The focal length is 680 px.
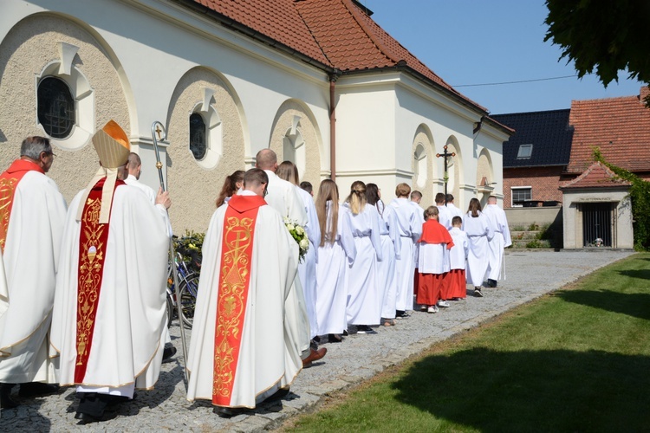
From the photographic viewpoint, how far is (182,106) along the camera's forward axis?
40.1 feet

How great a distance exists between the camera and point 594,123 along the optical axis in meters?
41.2

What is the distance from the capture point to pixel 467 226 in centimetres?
1435

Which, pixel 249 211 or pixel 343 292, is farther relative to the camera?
pixel 343 292

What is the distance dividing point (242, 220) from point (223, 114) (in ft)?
27.6

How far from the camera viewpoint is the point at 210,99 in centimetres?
1286

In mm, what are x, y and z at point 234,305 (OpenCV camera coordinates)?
(-688, 675, 5160)

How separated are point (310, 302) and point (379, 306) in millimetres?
2057

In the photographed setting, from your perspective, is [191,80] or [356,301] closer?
[356,301]

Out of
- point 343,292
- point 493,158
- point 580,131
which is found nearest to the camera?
point 343,292

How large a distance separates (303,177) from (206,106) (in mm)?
4334

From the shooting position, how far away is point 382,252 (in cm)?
971

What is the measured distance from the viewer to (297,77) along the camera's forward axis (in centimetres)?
1598

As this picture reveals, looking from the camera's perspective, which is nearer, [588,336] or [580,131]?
[588,336]

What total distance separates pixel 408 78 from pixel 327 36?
115 inches

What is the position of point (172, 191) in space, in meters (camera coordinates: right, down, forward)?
(-2.66, -0.43, 11.88)

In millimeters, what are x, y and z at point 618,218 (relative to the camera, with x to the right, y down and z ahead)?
(13294, 98, 30781)

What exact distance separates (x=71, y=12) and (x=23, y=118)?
1771 millimetres

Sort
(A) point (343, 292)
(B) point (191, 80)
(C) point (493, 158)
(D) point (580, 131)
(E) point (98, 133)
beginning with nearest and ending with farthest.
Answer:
(E) point (98, 133) → (A) point (343, 292) → (B) point (191, 80) → (C) point (493, 158) → (D) point (580, 131)

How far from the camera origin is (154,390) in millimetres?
6016

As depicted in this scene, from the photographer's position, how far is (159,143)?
1130cm

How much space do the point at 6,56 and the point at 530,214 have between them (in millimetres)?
29245

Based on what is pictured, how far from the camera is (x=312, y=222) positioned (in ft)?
24.0
